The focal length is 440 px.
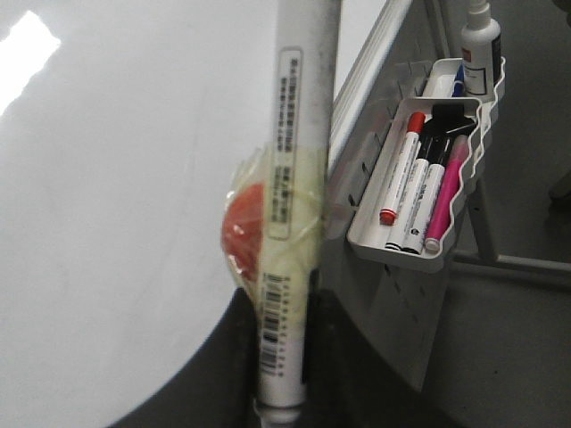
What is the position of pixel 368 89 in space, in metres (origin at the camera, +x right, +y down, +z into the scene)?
(0.058, -0.075, 0.311)

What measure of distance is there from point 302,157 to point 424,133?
41.2 centimetres

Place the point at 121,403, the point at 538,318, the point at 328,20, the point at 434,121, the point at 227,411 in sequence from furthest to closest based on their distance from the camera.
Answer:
the point at 538,318 > the point at 434,121 > the point at 121,403 > the point at 328,20 > the point at 227,411

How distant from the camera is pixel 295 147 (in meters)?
0.091

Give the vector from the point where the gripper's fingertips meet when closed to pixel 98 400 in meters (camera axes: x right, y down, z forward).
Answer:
(-0.082, 0.057, 0.078)

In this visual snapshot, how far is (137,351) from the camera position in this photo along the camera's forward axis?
206 millimetres

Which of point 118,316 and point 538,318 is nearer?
point 118,316

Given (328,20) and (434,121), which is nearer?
(328,20)

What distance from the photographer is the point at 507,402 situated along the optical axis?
86.4 centimetres

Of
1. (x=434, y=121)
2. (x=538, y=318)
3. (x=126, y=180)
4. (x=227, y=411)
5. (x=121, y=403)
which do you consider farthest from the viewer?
(x=538, y=318)

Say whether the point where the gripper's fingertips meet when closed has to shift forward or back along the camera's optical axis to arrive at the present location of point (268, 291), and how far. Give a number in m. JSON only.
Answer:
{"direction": "back", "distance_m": 0.022}

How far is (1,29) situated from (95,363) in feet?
0.586

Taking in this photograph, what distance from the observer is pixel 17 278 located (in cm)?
20.0

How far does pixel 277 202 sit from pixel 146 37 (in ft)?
0.698

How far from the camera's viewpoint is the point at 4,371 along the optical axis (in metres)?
0.186

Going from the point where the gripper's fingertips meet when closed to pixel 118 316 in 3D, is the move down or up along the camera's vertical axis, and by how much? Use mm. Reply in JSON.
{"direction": "down", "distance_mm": 24}

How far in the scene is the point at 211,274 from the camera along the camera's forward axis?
23.1 centimetres

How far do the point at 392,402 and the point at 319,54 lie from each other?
0.065 metres

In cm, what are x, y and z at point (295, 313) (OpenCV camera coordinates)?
(0.2, 2.5, 9.4)

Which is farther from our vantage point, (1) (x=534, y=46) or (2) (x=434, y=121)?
(1) (x=534, y=46)

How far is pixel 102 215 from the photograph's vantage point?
0.222 m

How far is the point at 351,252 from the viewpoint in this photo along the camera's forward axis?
417mm

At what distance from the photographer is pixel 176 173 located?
9.59 inches

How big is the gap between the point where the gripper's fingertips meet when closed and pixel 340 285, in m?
0.288

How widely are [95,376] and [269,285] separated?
0.474 feet

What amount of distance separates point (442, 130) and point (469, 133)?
2.7 cm

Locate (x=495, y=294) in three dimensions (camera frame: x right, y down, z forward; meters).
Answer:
(0.470, 0.221, 0.994)
